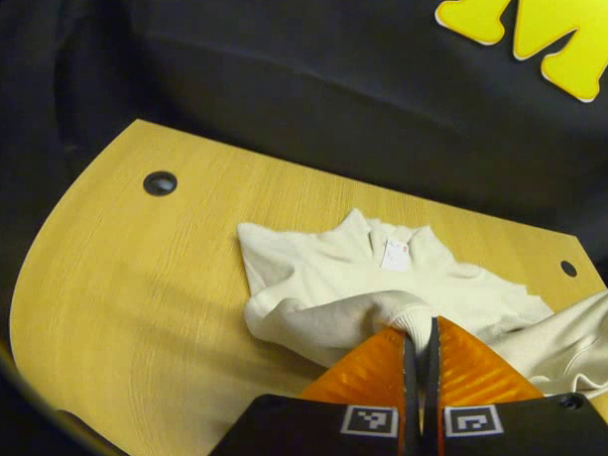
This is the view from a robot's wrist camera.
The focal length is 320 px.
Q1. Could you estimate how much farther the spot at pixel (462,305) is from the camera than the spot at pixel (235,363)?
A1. 8.8 cm

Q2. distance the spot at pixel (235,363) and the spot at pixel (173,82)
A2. 50.2 cm

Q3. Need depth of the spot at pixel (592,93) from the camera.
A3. 32.8 cm

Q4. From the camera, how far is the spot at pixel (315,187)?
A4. 55.1 cm

